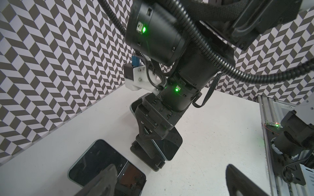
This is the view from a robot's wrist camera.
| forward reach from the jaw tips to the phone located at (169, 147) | 12.4 centimetres |
